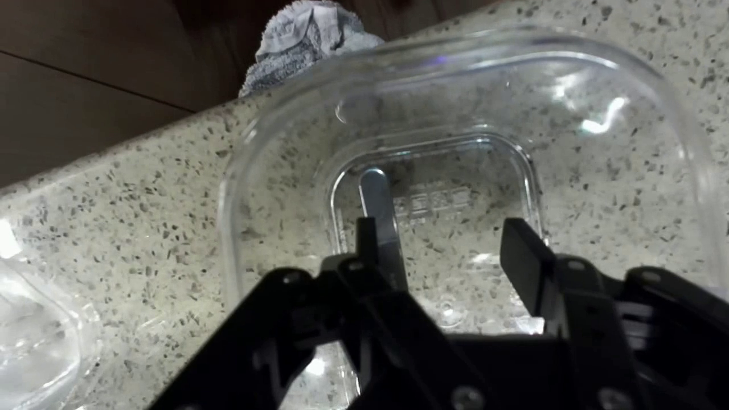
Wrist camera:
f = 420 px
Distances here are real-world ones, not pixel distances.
The vector from point (658, 282) to point (445, 233) has a length of 9.0 centimetres.
Judging by eye, point (640, 114) is 18.5 centimetres from the camera.
The speckled stone counter near (171, 245) has a depth from the camera of 19.9 centimetres.
Between point (445, 233) and point (658, 282), the nearer to the camera turns out to be point (658, 282).
Judging by eye, point (709, 281) is 18.9 centimetres from the camera.
